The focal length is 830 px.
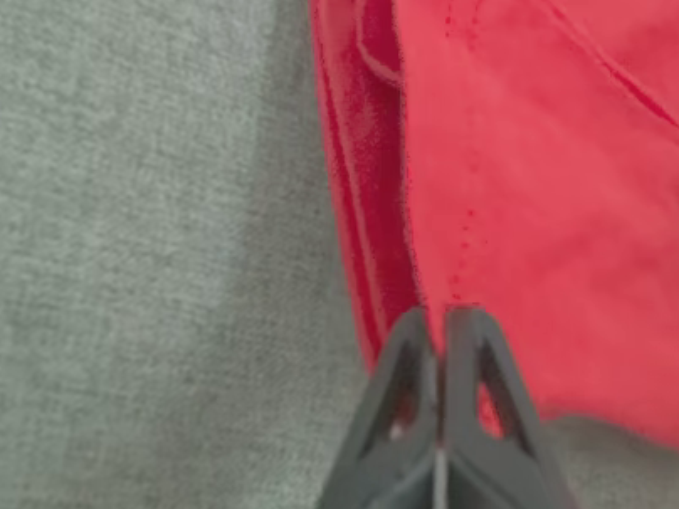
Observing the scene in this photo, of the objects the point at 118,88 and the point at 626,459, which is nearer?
the point at 118,88

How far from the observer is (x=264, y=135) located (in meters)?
0.130

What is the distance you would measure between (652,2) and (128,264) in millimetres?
134

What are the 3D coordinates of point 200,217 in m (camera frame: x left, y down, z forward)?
(0.020, -0.005, 0.122)

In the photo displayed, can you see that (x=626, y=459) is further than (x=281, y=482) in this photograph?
Yes

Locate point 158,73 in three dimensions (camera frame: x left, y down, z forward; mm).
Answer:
(26, -27, 124)

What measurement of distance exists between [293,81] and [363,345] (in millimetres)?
44

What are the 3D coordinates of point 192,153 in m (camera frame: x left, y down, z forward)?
(0.022, -0.015, 0.124)

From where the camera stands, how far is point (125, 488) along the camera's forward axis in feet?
0.367

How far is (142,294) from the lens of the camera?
117 mm

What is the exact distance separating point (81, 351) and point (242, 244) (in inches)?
1.09

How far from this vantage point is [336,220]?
134mm

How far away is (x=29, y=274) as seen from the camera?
110 mm

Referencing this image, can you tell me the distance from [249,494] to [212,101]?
59 mm

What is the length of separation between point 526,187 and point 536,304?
21 mm

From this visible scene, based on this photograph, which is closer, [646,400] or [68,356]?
[68,356]

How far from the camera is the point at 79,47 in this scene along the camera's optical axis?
4.67 inches

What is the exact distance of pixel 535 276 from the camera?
5.42 inches

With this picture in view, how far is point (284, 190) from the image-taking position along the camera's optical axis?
13.0 cm

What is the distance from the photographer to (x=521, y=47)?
0.149 meters
